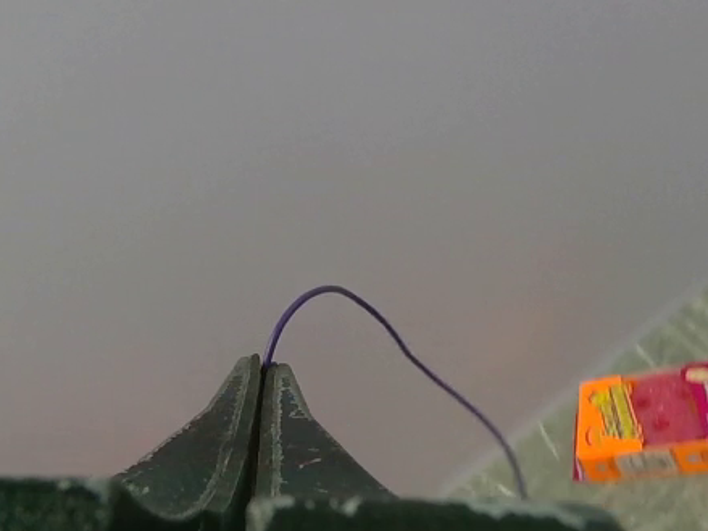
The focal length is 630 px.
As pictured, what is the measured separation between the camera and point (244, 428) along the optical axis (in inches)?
3.89

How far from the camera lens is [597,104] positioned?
2.235ft

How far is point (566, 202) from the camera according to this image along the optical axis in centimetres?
70.1

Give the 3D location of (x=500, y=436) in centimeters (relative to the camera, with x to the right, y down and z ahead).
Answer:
(17.2, 20.3, 75.3)

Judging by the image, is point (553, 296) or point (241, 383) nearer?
point (241, 383)

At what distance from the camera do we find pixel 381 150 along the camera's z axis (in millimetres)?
611

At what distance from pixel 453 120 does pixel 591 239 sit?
0.221 metres

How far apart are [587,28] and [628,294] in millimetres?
303

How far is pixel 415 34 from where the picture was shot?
594 mm

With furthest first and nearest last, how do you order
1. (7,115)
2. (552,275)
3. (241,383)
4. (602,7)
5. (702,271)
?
(702,271) > (552,275) > (602,7) > (7,115) > (241,383)

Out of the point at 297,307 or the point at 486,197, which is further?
the point at 486,197

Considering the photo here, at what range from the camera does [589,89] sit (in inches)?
26.52

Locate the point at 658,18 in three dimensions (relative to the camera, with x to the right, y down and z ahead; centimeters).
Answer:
(30.5, -24.8, 67.9)

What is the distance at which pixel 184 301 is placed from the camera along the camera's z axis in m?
0.578

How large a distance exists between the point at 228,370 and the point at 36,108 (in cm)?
29.1

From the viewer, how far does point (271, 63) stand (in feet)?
1.815

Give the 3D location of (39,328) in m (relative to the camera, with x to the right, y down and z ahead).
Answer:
(-0.280, 0.056, 0.536)

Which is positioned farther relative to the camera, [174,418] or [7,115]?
[174,418]

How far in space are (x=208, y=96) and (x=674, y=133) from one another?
1.660 ft

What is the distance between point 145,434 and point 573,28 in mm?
578

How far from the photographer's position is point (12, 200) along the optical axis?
50.3cm

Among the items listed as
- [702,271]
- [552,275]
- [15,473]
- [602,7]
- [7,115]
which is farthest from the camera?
[702,271]

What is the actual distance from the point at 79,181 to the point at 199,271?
13.1 cm
